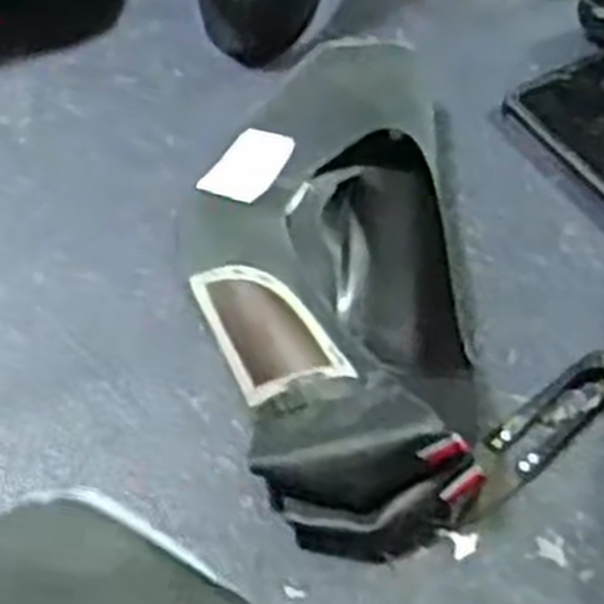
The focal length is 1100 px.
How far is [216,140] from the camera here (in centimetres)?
53.3

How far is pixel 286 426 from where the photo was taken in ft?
1.396

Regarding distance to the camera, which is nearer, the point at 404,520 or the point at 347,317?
the point at 404,520

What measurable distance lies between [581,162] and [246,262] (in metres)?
0.177

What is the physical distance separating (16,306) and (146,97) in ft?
0.470

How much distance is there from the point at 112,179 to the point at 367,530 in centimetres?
21.2

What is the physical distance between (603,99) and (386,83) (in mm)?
120

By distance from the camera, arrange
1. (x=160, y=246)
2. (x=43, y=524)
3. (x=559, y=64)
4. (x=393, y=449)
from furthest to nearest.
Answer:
(x=559, y=64) → (x=160, y=246) → (x=393, y=449) → (x=43, y=524)

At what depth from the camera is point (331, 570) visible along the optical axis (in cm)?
40.8

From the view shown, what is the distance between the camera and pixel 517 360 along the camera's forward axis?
461 millimetres

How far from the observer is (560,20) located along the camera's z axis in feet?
2.004

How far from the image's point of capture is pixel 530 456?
1.431ft

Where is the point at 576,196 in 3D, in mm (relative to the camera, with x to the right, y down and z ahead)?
(129, -50, 524)

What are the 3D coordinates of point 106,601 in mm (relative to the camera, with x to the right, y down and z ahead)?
(-50, 76, 288)

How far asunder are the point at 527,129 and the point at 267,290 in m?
0.176

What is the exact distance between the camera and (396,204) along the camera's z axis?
0.492m

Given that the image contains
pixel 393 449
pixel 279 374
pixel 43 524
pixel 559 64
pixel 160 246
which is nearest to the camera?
pixel 43 524

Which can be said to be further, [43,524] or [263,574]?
[263,574]

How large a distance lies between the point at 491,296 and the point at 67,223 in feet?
0.634

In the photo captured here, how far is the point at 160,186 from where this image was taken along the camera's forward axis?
1.683ft

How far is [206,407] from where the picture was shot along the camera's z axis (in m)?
0.444

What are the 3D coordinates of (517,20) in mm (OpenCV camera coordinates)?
(122, -159, 615)

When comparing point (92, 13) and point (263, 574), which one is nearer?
point (263, 574)
